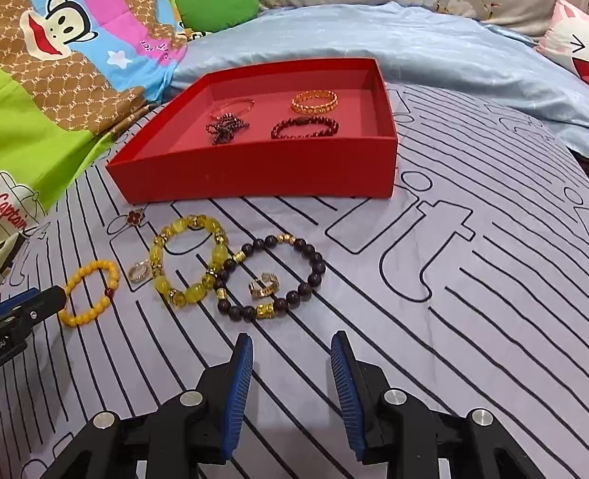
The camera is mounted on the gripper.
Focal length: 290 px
| distance from pixel (x=183, y=64) to the red tray at (x=261, y=178) | 504 millimeters |
| the red tray at (x=261, y=178) or pixel (x=478, y=385) nearer camera | pixel (x=478, y=385) |
| camera-to-pixel (x=52, y=219) distance | 279 millimeters |
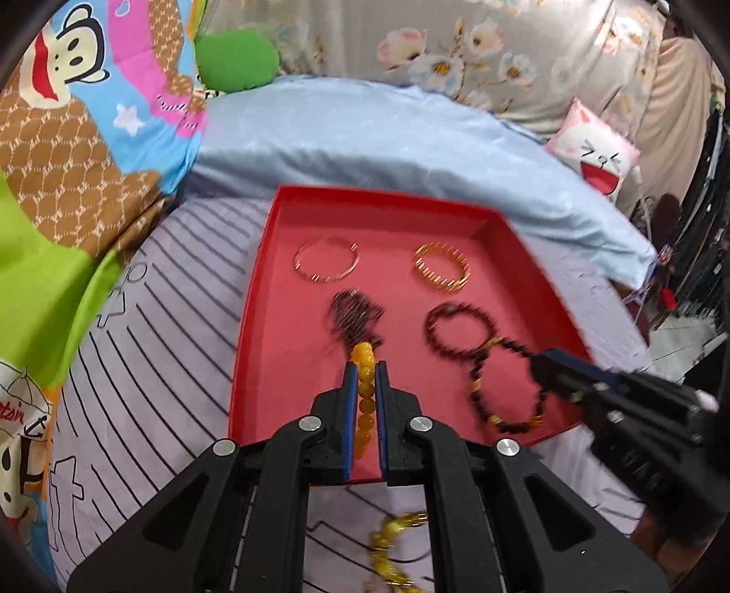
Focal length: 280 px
| distance from the red tray at (x=255, y=319) to the lilac striped bedsheet at (x=150, y=365) | 93 millimeters |
| pixel (x=159, y=468) or pixel (x=438, y=428) nearer camera | pixel (x=438, y=428) |
| camera-to-red tray at (x=255, y=319) distance | 164 millimeters |
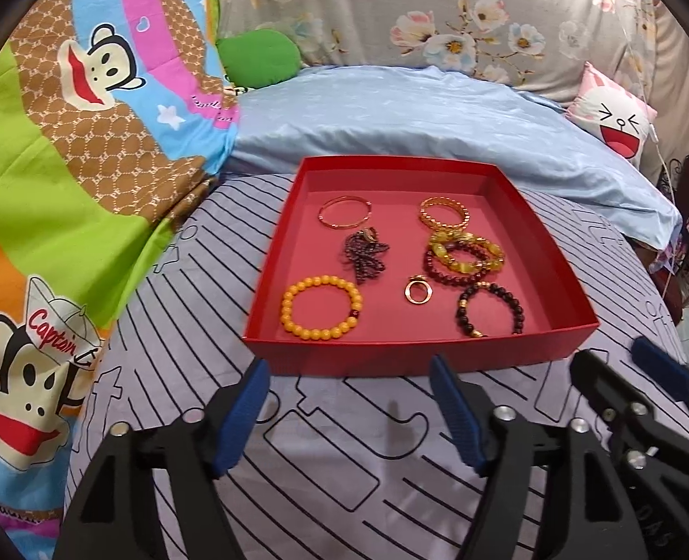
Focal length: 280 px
| distance from pixel (x=581, y=229) to pixel (x=374, y=302) | 323 millimeters |
| the light blue quilt at (x=415, y=120) or pixel (x=374, y=302) nearer camera | pixel (x=374, y=302) |
| camera-to-red tray at (x=393, y=353) distance | 150 millimeters |
